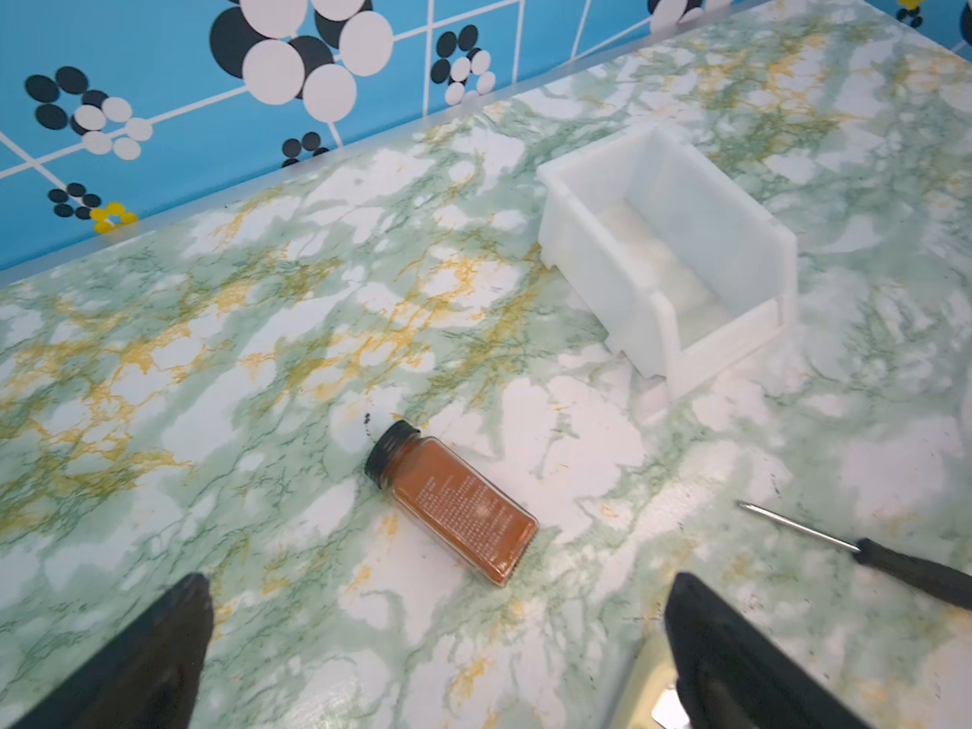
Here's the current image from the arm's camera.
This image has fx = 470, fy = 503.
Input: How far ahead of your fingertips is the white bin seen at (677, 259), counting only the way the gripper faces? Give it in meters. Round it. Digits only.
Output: 0.33
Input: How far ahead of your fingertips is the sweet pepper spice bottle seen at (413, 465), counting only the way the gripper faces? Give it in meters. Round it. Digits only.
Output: 0.16
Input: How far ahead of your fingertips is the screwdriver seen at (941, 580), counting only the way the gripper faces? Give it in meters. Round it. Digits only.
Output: 0.12
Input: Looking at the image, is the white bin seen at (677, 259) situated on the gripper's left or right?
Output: right
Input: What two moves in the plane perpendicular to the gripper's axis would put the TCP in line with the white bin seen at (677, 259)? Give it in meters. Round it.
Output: right 0.22 and down 0.04
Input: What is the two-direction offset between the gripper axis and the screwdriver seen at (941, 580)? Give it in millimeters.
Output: right 309 and down 167
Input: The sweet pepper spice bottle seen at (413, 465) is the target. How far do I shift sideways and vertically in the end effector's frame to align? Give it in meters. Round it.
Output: left 0.01 and down 0.11
